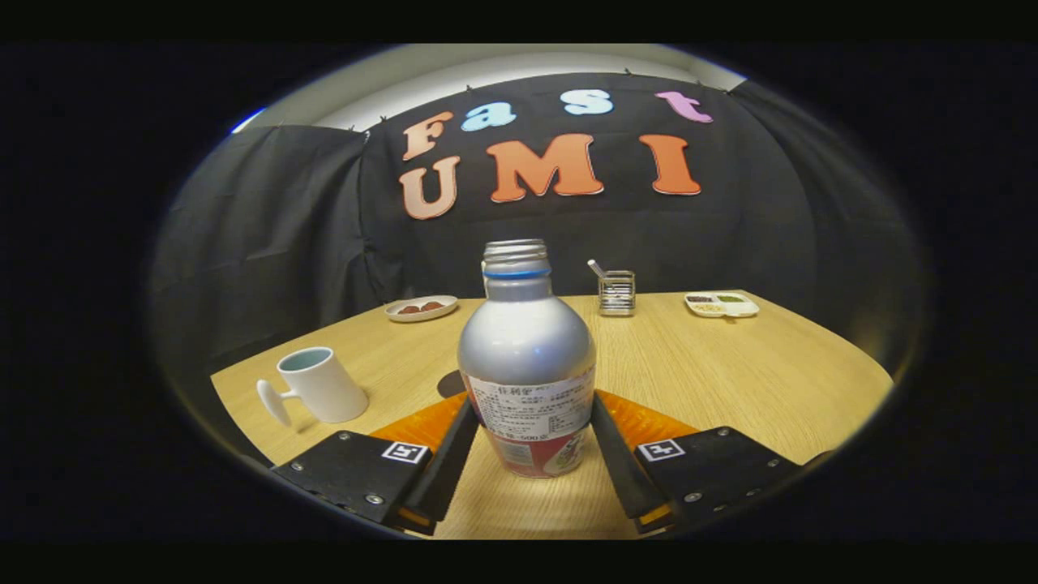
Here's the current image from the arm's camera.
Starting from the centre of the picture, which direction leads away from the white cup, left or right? Right
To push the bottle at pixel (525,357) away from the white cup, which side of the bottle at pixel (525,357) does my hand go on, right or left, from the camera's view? Left
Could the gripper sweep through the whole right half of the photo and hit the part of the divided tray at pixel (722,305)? Yes
